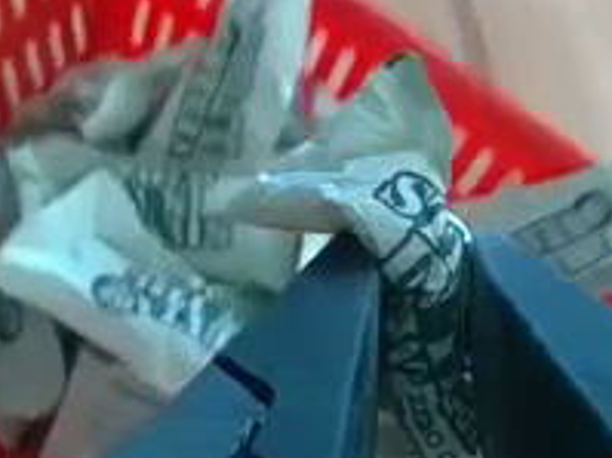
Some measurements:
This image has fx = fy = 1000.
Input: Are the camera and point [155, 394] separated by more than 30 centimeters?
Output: no
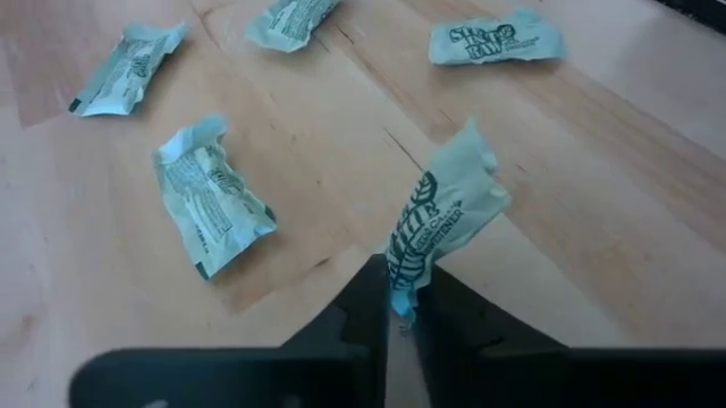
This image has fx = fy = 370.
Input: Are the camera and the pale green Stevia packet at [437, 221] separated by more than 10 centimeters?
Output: no
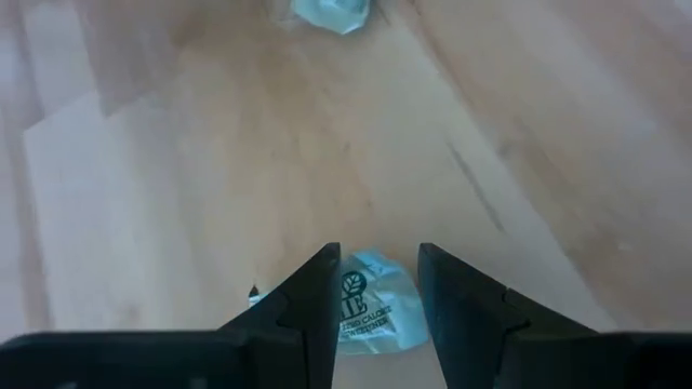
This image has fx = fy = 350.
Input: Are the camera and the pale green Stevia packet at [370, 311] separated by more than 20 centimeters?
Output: no
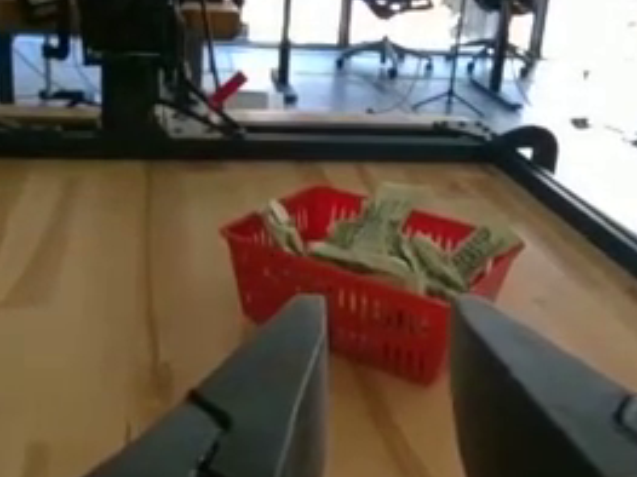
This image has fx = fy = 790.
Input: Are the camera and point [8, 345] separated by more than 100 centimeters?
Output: no
